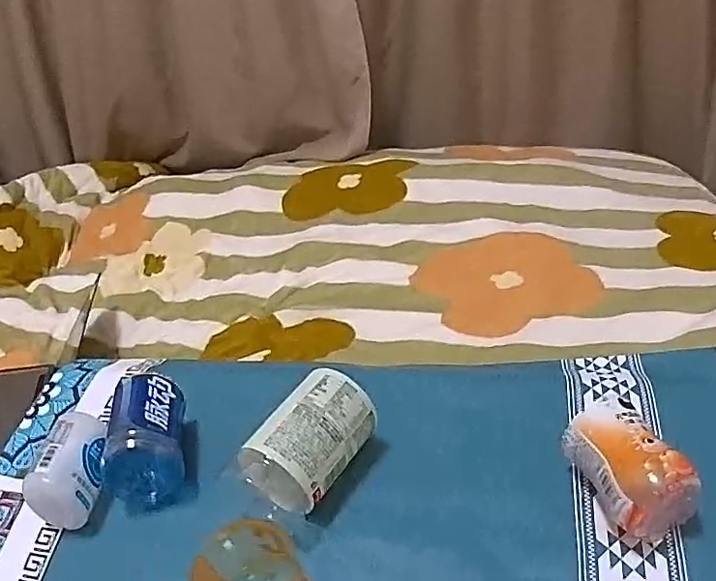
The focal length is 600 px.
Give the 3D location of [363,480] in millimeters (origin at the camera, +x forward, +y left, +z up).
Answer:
(403, -2, -132)

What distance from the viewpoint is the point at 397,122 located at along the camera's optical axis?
1515 mm

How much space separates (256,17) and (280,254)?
665 millimetres

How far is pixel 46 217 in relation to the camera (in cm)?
137.8

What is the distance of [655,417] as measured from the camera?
40.5 centimetres

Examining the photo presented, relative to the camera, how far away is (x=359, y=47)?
1269 millimetres

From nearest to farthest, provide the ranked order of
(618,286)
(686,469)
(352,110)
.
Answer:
(686,469), (618,286), (352,110)

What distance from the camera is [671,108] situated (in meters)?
1.347

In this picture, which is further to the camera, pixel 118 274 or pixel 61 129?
pixel 61 129

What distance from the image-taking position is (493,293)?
88.5 cm

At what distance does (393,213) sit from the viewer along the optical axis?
111.8 cm

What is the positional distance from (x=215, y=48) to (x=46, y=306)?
0.736m

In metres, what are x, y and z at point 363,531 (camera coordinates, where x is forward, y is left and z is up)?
(0.368, 0.000, -0.156)

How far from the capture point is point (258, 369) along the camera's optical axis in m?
0.530

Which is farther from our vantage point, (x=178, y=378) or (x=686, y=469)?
(x=178, y=378)

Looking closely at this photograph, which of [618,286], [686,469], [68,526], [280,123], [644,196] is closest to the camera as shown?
[686,469]

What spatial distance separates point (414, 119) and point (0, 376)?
44.03 inches

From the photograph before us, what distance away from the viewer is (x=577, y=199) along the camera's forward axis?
1092 mm

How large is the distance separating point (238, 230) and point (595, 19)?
37.63 inches

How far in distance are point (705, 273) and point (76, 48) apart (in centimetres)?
160.0

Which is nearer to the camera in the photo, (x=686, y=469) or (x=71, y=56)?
(x=686, y=469)

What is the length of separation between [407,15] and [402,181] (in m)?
0.489

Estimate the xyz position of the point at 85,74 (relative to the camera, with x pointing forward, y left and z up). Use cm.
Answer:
(146.7, 78.1, 63.0)
